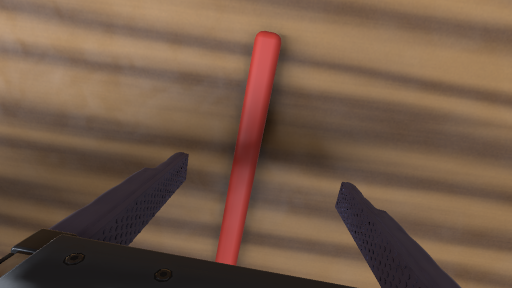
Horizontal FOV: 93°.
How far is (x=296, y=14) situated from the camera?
0.743ft

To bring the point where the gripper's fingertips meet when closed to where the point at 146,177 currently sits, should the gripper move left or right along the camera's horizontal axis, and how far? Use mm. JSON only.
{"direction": "left", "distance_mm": 70}

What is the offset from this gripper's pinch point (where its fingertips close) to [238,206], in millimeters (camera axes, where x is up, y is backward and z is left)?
(-34, -47, 24)

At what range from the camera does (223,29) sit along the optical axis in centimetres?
23.2

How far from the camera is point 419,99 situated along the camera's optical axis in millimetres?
239

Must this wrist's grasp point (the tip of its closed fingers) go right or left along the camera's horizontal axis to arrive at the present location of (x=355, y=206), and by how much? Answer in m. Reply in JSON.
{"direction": "right", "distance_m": 0.063}

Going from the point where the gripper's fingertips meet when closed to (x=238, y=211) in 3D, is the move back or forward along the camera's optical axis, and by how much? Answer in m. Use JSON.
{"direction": "forward", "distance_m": 0.049}

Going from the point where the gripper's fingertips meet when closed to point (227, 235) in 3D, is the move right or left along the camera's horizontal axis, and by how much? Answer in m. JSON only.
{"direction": "left", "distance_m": 0.036}

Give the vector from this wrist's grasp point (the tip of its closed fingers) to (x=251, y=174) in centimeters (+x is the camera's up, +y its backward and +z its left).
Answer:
(0.0, -4.0, 1.0)

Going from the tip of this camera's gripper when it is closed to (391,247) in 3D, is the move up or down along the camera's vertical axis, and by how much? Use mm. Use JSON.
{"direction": "down", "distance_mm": 21}

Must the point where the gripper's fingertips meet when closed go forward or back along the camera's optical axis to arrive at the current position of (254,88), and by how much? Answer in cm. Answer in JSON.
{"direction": "forward", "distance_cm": 2.0}

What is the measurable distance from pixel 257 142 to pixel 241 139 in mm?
16

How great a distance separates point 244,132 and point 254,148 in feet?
0.06

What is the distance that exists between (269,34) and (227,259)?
0.770ft

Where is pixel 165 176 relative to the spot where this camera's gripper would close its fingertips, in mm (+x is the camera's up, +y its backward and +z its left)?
(10, 51, 63)

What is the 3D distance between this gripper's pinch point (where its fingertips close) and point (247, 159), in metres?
0.04

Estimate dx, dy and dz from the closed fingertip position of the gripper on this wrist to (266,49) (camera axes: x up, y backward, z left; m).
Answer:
(0.115, -0.012, -0.004)

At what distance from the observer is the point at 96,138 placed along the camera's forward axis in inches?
10.31

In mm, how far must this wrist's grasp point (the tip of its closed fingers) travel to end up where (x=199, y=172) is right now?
90

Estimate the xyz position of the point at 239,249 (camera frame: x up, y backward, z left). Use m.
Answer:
(-0.118, -0.273, 0.019)
